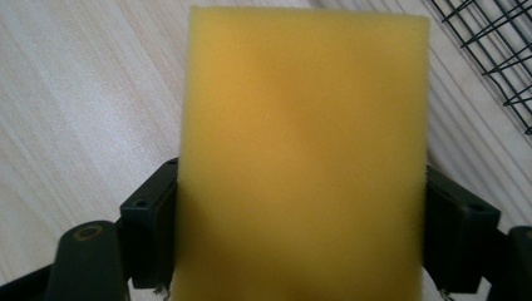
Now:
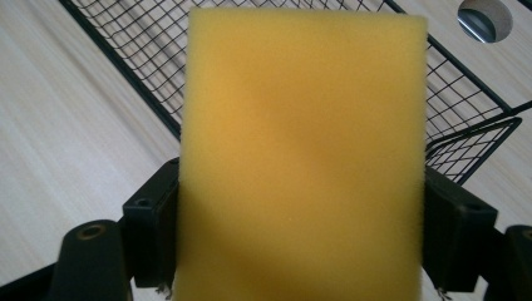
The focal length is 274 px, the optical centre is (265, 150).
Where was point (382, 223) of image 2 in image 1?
moved
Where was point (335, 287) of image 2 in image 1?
moved
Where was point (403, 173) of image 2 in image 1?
moved
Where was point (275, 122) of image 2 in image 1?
moved
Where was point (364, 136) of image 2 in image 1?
moved
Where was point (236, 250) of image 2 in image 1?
moved
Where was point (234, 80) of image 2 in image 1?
moved
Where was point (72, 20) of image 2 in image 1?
out of view
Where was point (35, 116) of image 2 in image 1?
out of view
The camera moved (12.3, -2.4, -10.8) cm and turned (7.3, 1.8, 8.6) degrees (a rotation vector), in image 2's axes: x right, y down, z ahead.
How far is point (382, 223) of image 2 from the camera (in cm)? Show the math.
Same point in image 1: it moved, so can't triangulate
Estimated depth ≈ 7.2 cm
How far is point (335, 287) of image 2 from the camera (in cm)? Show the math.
Same point in image 1: it moved, so can't triangulate
Estimated depth ≈ 7.2 cm
